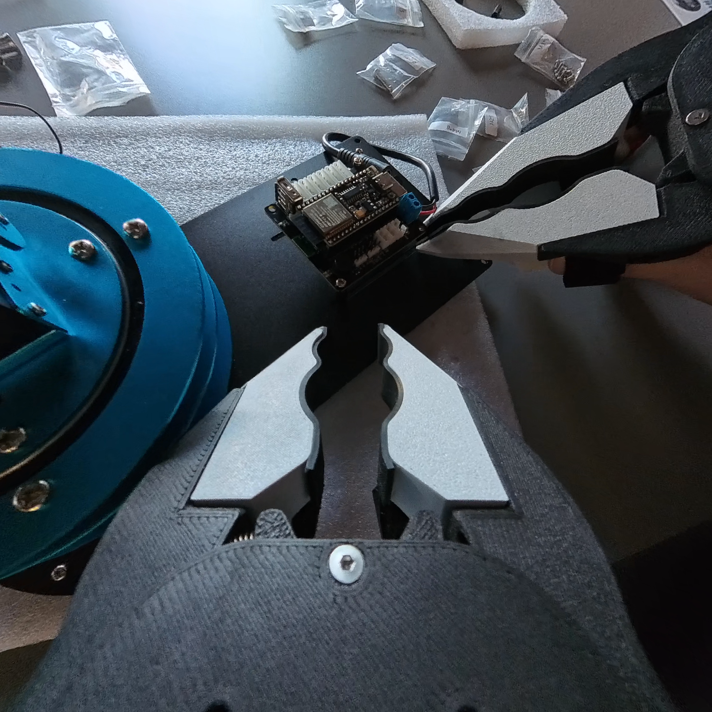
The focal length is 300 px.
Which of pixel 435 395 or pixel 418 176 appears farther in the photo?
pixel 418 176

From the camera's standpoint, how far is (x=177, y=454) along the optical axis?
7.4cm

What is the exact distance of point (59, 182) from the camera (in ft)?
0.295

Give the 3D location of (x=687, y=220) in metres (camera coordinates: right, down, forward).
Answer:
(0.125, -0.051, 0.112)

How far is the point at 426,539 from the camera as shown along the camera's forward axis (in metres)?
0.056

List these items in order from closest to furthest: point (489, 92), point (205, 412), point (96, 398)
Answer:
point (96, 398), point (205, 412), point (489, 92)

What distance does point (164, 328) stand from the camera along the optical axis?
8.0 centimetres

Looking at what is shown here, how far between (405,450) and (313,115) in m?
0.256

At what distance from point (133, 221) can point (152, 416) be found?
57 millimetres

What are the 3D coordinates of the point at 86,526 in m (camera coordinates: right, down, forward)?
(-0.064, 0.041, 0.071)

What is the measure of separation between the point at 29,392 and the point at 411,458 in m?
0.093

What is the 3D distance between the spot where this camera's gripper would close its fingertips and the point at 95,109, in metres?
0.236

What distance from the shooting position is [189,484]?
0.219 feet

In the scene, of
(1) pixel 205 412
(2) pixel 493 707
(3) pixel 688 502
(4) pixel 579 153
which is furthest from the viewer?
(3) pixel 688 502

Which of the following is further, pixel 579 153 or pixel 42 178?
pixel 579 153

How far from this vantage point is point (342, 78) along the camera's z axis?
0.789ft

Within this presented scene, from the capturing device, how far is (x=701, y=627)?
0.147 m

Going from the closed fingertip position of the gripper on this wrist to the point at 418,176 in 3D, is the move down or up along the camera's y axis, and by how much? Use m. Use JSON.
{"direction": "up", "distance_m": 0.112}

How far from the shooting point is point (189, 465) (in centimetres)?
7.1

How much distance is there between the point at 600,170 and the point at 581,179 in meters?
0.018

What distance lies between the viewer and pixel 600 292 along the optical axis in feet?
0.668

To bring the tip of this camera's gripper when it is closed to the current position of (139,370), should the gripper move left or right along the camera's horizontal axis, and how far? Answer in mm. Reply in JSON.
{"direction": "left", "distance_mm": 54}

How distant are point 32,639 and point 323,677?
158mm

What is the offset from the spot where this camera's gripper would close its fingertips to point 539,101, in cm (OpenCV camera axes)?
(16.0, -20.7, 10.7)

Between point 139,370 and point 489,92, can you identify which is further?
point 489,92

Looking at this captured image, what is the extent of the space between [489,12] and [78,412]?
46.2 centimetres

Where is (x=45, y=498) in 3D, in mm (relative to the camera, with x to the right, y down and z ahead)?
(-67, 31, 65)
